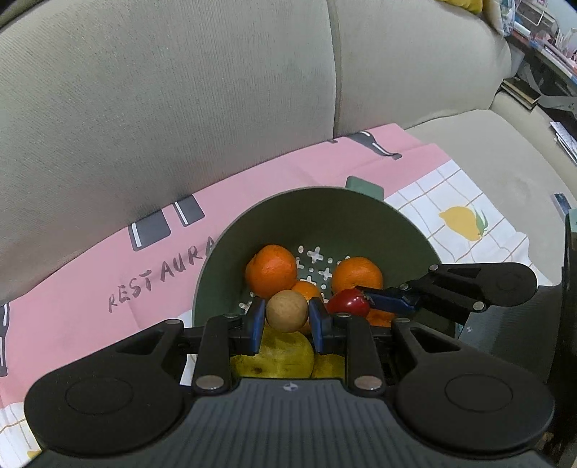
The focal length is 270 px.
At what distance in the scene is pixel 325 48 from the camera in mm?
267

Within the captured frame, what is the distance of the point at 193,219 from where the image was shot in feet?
0.853

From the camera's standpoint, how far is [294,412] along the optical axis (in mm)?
51

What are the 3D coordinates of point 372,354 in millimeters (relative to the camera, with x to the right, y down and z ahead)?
(24, 33, 74)

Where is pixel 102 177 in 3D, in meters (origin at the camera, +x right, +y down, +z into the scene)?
(-0.185, -0.064, 0.213)

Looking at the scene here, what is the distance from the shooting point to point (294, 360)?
5.74 inches

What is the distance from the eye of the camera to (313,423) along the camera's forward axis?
48mm

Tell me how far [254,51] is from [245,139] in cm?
10.2

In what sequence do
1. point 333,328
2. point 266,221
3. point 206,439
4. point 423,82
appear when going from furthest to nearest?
point 423,82 → point 266,221 → point 333,328 → point 206,439

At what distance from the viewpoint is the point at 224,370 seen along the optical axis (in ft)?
0.221

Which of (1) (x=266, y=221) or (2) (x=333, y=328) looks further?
(1) (x=266, y=221)

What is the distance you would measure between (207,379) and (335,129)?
1.183 feet

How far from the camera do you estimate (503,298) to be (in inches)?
3.85

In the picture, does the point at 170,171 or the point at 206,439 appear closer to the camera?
the point at 206,439

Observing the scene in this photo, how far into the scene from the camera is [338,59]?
286 millimetres

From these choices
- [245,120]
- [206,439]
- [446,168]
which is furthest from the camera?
[446,168]

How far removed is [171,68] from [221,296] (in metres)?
0.210

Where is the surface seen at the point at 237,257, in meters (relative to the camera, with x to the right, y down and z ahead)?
(-0.039, 0.011, 0.196)

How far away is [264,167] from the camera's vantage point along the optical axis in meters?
0.308

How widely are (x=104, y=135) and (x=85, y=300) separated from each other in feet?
0.529

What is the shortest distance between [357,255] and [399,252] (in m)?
0.040

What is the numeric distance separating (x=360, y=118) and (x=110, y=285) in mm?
384

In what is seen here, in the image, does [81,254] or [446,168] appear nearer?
[81,254]
